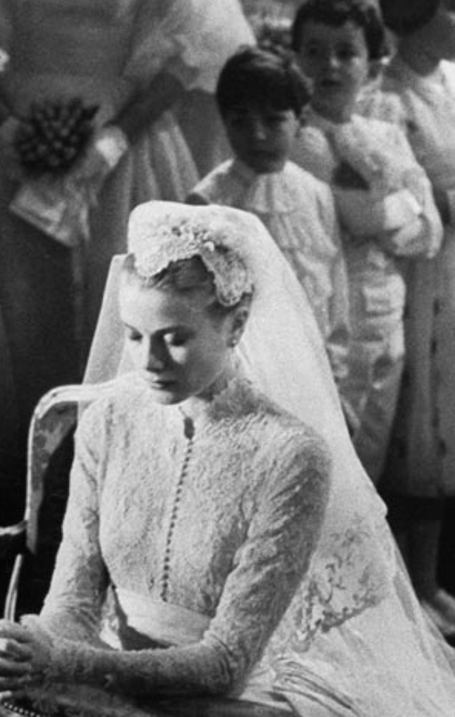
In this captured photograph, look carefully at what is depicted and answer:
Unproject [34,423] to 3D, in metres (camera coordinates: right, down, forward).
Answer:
(-0.42, 0.14, 4.63)

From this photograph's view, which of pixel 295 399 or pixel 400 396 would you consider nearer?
pixel 295 399

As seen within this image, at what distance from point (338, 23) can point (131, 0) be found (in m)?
0.47

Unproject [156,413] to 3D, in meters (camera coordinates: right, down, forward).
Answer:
(-0.13, 0.10, 3.91)

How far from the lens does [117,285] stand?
170 inches

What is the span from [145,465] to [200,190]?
113 cm

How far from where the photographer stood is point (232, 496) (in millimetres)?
3798

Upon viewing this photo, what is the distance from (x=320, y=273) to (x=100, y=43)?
2.37 feet

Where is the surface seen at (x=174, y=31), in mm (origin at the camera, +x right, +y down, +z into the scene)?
(-121, -738, 4839)

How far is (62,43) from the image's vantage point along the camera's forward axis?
191 inches

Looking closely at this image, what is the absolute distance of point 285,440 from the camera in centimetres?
380

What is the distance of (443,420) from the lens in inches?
192

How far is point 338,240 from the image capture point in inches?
191

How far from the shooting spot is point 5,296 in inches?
193

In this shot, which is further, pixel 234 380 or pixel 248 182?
pixel 248 182

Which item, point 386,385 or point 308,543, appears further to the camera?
point 386,385

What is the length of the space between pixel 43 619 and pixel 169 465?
1.22ft

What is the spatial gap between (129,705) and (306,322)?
0.93 metres

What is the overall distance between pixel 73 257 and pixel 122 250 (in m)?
0.12

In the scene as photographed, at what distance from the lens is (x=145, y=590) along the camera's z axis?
3.86 meters

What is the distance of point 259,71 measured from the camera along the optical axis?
482cm
